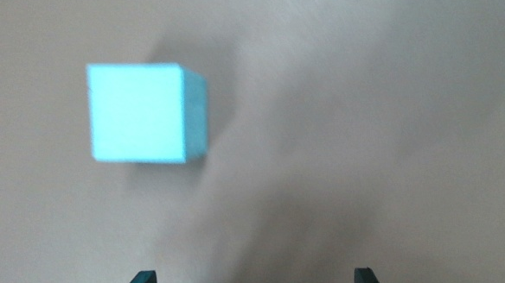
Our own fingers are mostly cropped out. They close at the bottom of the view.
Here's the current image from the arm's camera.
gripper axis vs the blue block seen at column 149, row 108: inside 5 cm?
no
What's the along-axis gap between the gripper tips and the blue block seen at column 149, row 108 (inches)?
Looks like 2.1 in.
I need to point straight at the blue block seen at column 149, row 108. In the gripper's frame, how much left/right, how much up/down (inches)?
It's 2.7 in to the left and 3.2 in up in the gripper's frame.
